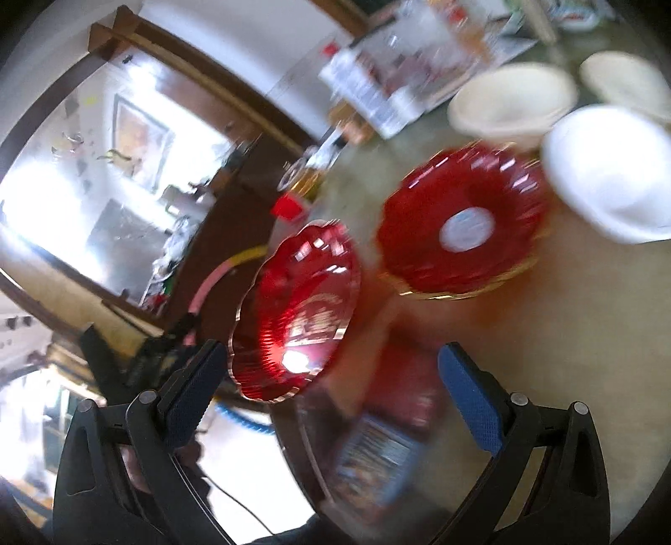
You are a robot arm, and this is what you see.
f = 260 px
Query: What is the depth value of the surface at column 476, row 256 in inches?
Result: About 6.9 in
Query: Quick one: the surface at column 442, row 442 nearer the lens than the surface at column 176, row 229? (Y/N)
Result: Y
Query: More than 87 in between the camera and the surface at column 162, row 320? (Y/N)
Result: N
Query: Which would the camera see as farther away: the surface at column 543, row 259 or the surface at column 217, row 103?
Result: The surface at column 217, row 103
Query: So how far away from us is the surface at column 274, row 164 in this picture in inches?
Result: About 55.1 in
